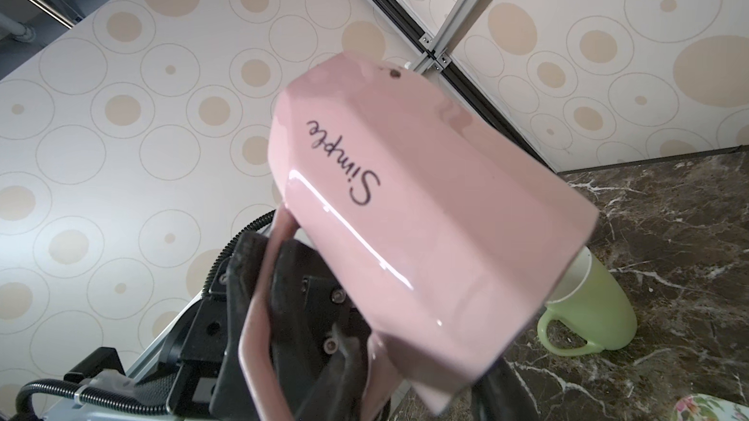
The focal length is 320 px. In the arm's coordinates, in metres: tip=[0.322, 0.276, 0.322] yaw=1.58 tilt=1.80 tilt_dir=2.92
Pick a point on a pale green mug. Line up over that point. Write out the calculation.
Pale green mug: pixel (592, 307)
Spot straight below the gripper: (415, 353)
Offset right in the picture ≈ 0.050 m
Offset up in the picture ≈ 0.241 m
Picture right, in the arm's axes = (cos(yaw), sin(yaw)) = (cos(1.58), sin(1.58)) = (-0.009, 1.000)
Picture up, in the arm's axes = (-sin(yaw), cos(yaw)) = (-1.000, -0.009)
Move = offset right * picture right + offset up * picture up = 0.050 * (-0.009, 1.000) + 0.241 * (-1.000, -0.009) = (-0.241, 0.048) m
New position = tip + move = (0.322, 0.276) + (-0.241, 0.048) = (0.081, 0.324) m
Length of the move = sqrt((-0.241)^2 + 0.048^2) = 0.246 m
Already lined up (within 0.02 m)? 0.246 >= 0.02, so no
